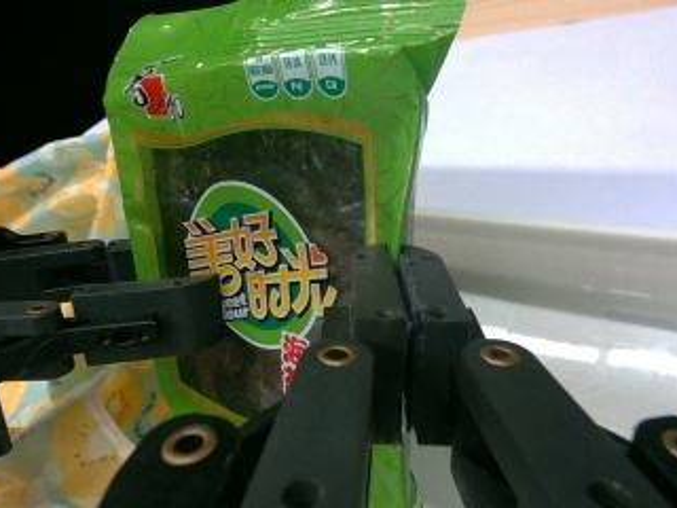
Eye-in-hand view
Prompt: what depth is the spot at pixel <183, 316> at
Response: 12.0 cm

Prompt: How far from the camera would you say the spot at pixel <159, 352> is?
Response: 12.8 cm

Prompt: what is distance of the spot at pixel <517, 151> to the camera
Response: 24.0 cm

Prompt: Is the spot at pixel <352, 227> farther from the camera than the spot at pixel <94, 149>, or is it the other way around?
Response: The spot at pixel <94, 149>

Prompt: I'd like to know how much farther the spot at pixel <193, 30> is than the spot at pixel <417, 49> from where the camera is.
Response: 3.3 cm

